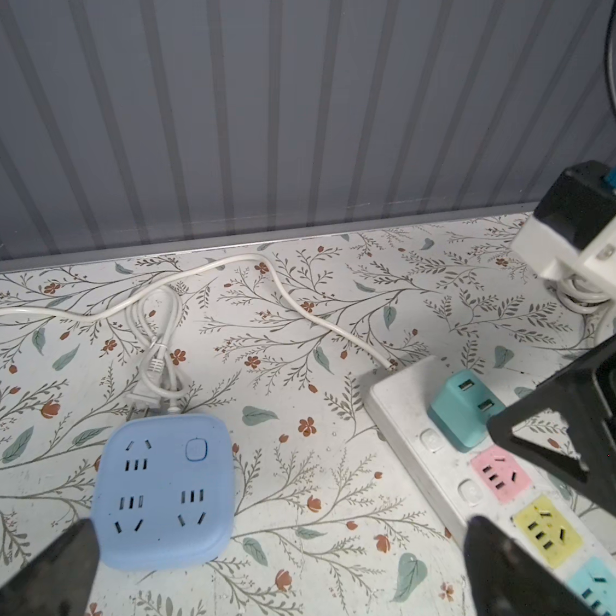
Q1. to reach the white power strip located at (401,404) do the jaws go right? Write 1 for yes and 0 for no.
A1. 1

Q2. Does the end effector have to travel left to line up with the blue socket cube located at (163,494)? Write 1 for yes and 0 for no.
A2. 1

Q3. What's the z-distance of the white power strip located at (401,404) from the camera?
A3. Approximately 31.0 centimetres.

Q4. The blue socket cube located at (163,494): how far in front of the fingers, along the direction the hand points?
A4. Approximately 12.5 centimetres.

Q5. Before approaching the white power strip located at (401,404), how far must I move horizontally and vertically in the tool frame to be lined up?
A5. Right: 10.5 centimetres, down: 10.5 centimetres.

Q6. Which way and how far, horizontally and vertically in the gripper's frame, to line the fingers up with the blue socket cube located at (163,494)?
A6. Left: 8.1 centimetres, down: 12.9 centimetres.

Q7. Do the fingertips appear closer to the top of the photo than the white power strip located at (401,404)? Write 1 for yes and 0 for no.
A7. 0.

